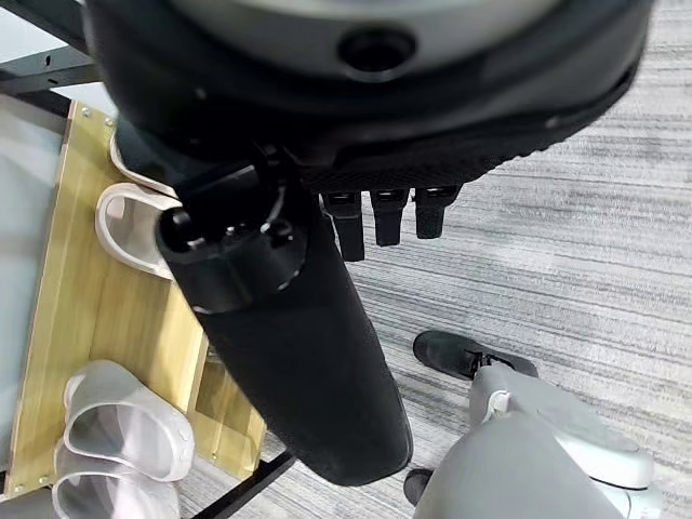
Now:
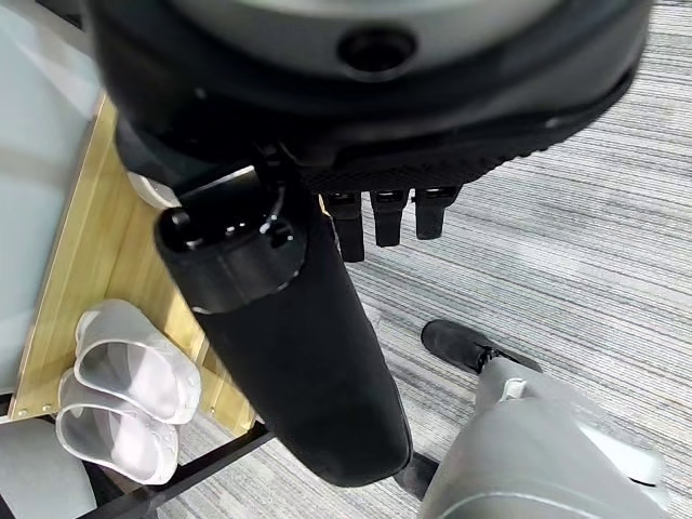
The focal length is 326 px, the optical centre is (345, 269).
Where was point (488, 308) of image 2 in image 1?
[473, 313]
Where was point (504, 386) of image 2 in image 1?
[489, 401]
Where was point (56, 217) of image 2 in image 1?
[31, 287]
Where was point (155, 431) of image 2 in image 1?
[153, 491]
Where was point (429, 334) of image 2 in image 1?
[421, 347]
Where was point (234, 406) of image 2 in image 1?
[235, 448]
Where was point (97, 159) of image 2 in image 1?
[65, 224]
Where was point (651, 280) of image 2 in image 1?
[625, 263]
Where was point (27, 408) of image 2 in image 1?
[23, 483]
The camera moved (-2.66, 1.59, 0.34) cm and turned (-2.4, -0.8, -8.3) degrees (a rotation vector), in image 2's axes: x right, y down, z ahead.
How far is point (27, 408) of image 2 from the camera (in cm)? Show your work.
Same point in image 1: (23, 483)
Lens distortion: too large to triangulate
Estimated depth ≈ 47.7 cm
